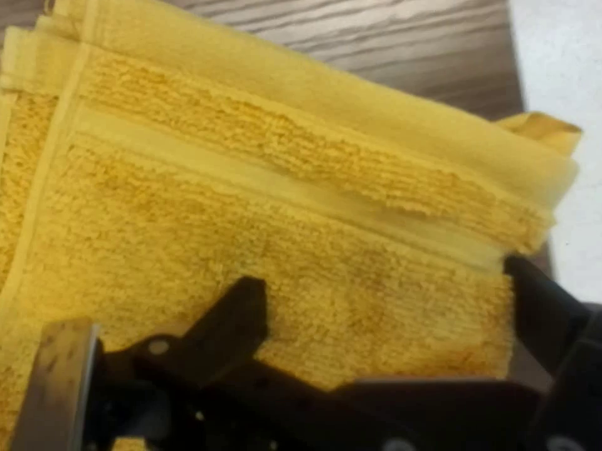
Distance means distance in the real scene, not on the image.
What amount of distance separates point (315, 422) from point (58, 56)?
0.129 metres

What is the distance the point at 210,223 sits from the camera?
0.141 m

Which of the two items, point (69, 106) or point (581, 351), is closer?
point (581, 351)

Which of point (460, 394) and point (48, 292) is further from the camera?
point (48, 292)

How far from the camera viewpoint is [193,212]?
0.461 ft

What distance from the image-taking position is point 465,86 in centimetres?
16.1

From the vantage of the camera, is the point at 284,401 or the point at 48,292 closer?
the point at 284,401

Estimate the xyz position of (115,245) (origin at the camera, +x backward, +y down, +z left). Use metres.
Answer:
(-0.141, 0.006, 0.057)

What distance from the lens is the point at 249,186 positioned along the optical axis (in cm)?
14.1

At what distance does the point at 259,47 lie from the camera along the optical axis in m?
0.136

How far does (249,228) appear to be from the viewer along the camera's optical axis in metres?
0.141

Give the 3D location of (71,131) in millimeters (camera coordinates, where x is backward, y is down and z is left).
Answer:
(-138, -28, 69)

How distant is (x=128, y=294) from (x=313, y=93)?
0.275ft

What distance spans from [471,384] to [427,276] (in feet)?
0.171

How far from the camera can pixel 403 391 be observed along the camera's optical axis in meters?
0.090

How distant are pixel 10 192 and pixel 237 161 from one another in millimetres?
71

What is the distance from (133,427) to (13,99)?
0.106m

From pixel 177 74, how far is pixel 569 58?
0.439 feet

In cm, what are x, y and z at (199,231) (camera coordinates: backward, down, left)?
(-14.1, 0.2, 3.1)

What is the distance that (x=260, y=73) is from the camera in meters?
0.138

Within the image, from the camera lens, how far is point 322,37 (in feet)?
0.512
